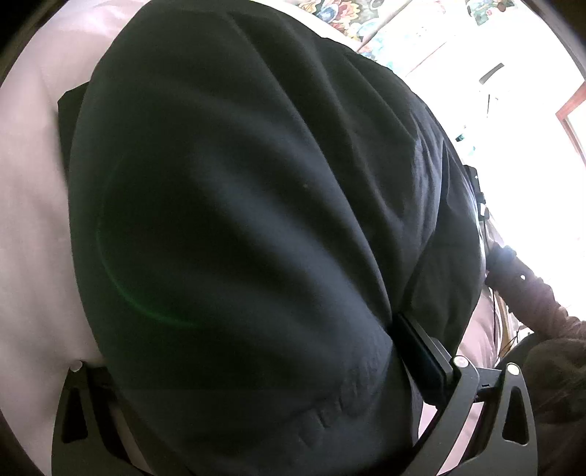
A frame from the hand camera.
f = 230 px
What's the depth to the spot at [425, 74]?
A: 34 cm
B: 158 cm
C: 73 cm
C
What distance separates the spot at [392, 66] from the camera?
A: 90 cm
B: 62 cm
B
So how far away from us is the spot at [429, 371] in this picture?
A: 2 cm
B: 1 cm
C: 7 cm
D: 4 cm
C
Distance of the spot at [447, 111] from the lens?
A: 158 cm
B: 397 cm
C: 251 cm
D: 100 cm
D
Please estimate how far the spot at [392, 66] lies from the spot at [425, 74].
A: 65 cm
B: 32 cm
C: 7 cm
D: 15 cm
B
